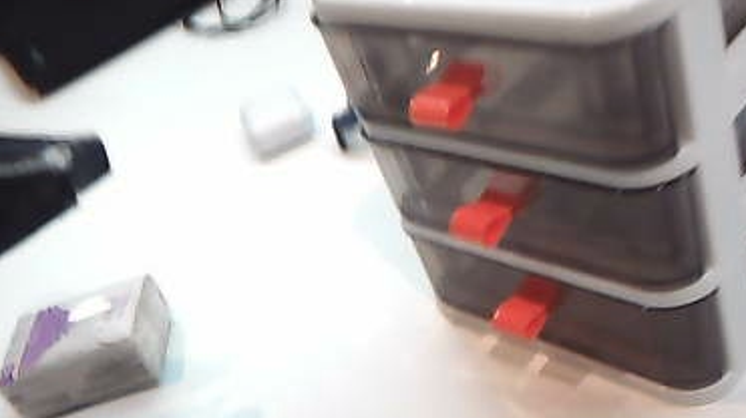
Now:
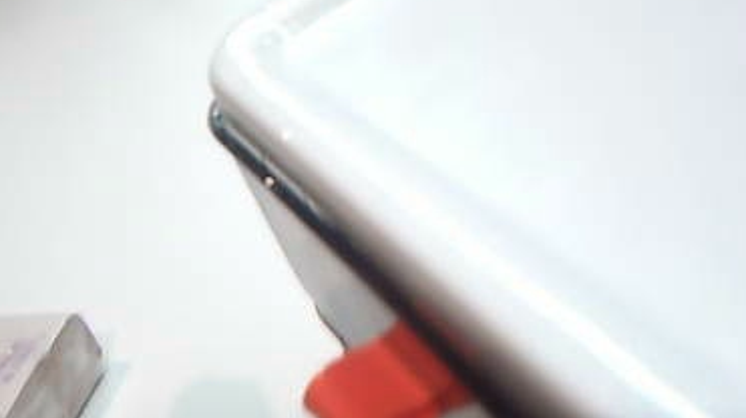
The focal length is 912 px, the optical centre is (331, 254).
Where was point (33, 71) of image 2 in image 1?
out of view
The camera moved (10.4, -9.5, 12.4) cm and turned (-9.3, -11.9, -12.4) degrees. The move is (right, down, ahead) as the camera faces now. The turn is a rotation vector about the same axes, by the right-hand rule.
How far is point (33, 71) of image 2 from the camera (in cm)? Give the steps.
Match in image 1: out of view, so can't triangulate
Depth ≈ 58.4 cm
